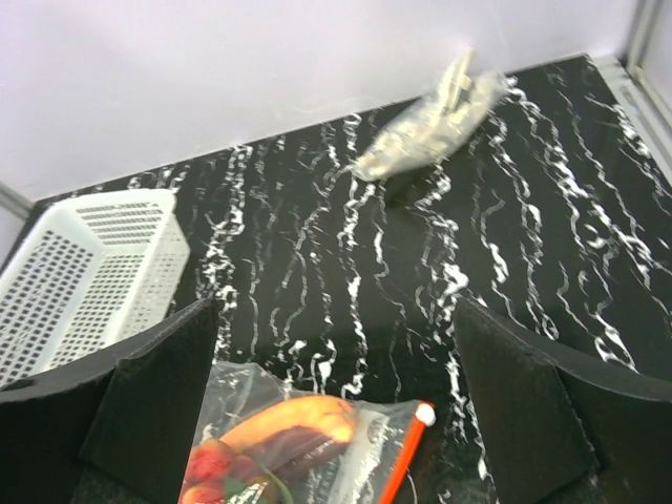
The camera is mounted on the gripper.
Input: What's the camera's distance to point (516, 166)?
A: 0.551 meters B: 0.803 meters
Output: A
Input: From this vantage point, how far off is point (192, 39)?
A: 0.604 meters B: 0.364 meters C: 0.219 meters
Output: A
Input: In the actual world, point (475, 331) is how far from point (360, 93)?
A: 0.632 meters B: 0.902 meters C: 1.836 meters D: 1.287 meters
Output: A
Input: How do point (360, 93) and point (441, 225) compare, which is closer to the camera?
A: point (360, 93) B: point (441, 225)
Output: B
Input: How far is point (132, 163) from me, looking through this camera?
A: 1.515 meters B: 2.828 meters C: 0.435 meters D: 0.811 meters
Output: D
Input: How far back from the lens is point (139, 63)?
A: 0.294 meters B: 0.136 meters C: 0.635 meters D: 1.373 meters
Output: C
Input: Depth of point (475, 331) from the viewer?
A: 0.231 meters B: 0.072 meters C: 0.129 meters
Output: C
